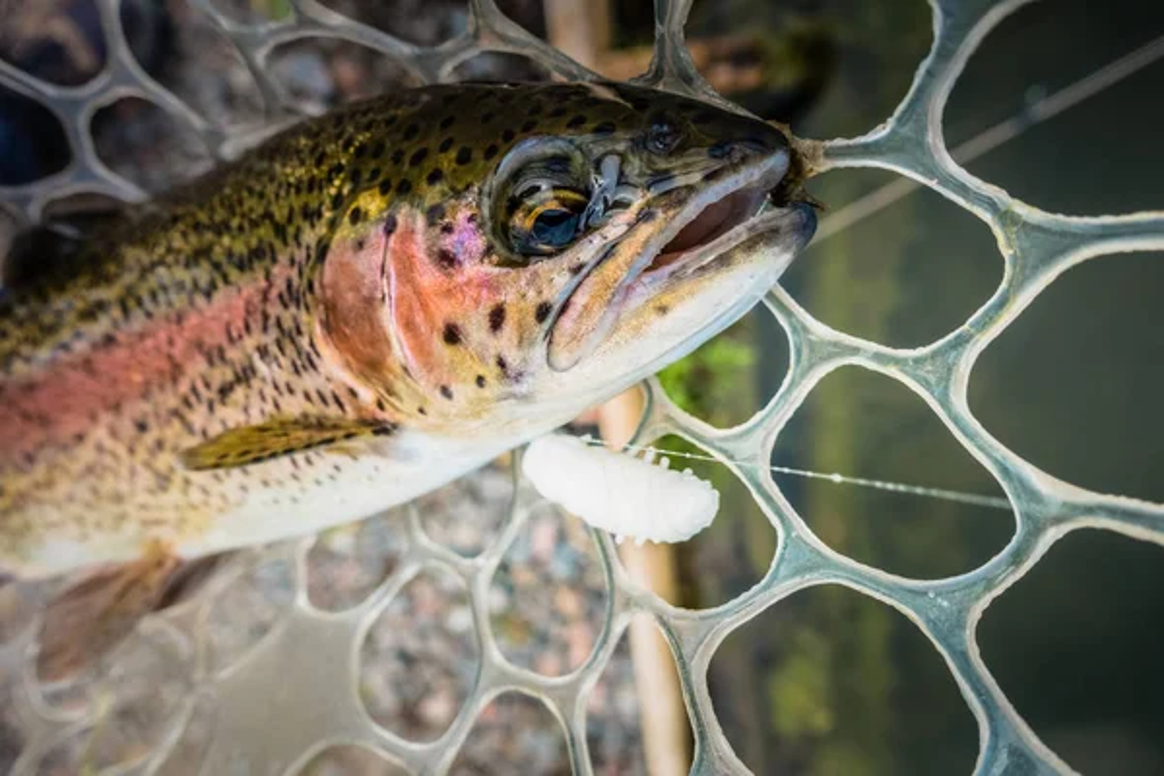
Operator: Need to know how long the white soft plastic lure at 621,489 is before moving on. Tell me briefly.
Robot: It's about 1.2 in long.
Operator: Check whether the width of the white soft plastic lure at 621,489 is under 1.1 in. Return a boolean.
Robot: true
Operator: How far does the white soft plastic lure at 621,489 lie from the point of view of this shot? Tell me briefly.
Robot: I'd estimate 5.7 in.
